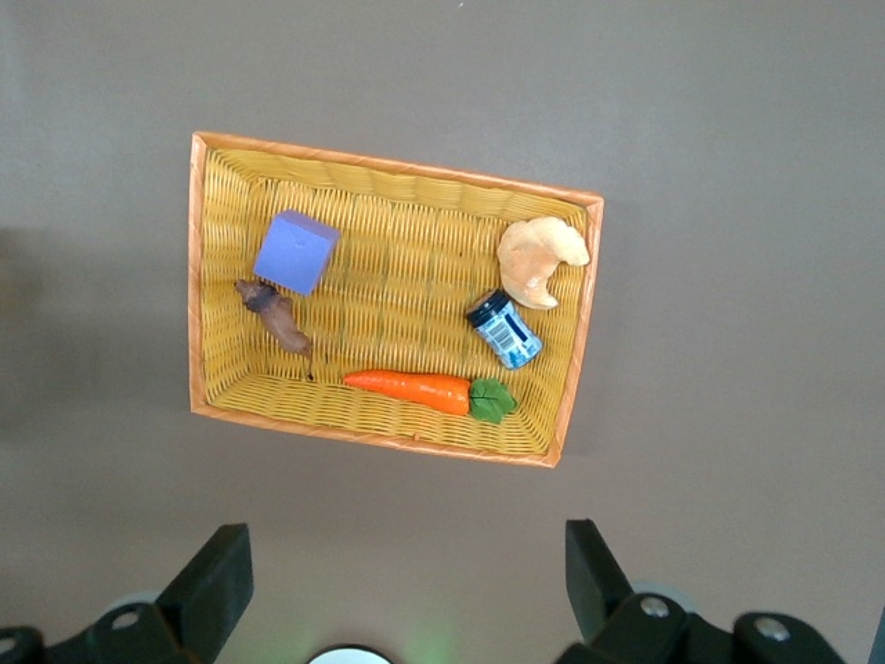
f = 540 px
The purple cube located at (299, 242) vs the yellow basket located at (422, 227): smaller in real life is the purple cube.
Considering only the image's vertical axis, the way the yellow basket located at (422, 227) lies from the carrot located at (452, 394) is up.
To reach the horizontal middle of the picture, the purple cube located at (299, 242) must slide right.
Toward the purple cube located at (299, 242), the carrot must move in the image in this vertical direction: up.
